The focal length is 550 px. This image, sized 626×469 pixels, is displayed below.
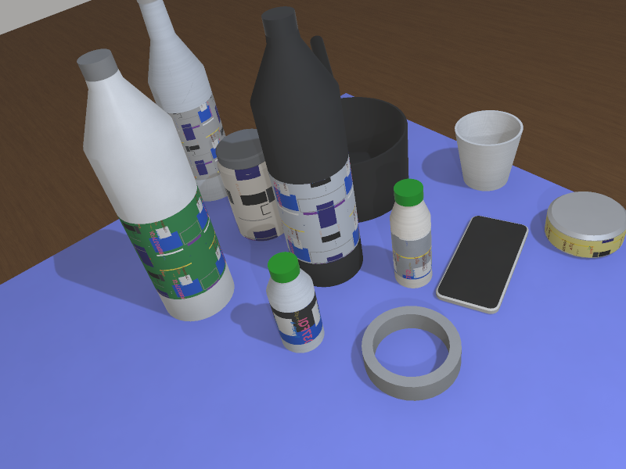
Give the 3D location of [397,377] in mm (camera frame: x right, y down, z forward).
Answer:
(80, 137, 527)

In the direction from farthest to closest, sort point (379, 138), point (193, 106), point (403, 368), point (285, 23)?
point (379, 138)
point (193, 106)
point (403, 368)
point (285, 23)

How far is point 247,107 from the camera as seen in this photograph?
281.7 cm

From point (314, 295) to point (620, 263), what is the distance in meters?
0.346

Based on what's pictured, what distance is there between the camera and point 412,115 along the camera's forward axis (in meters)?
2.512

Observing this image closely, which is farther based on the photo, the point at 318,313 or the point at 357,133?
the point at 357,133

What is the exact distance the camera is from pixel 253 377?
582 millimetres

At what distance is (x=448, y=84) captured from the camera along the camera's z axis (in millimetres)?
2667

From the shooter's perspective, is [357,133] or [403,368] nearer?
[403,368]

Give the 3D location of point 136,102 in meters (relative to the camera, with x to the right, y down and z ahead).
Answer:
(-0.159, -0.119, 0.500)

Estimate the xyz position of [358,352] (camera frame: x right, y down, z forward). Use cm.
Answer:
(4.8, 12.5, 58.3)

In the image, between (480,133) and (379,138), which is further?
(379,138)

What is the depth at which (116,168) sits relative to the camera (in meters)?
0.506

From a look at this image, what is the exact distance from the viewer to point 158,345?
63.4 centimetres

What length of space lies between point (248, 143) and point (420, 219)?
234mm

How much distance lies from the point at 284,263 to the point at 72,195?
221.6cm

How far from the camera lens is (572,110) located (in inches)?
92.04

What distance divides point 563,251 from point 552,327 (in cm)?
10.9

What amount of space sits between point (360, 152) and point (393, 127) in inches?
3.25

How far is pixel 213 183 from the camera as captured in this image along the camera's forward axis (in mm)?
804

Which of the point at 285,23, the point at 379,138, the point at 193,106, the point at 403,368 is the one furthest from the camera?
the point at 379,138

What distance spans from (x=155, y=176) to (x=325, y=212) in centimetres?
17.6

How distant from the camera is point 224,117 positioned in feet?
9.110
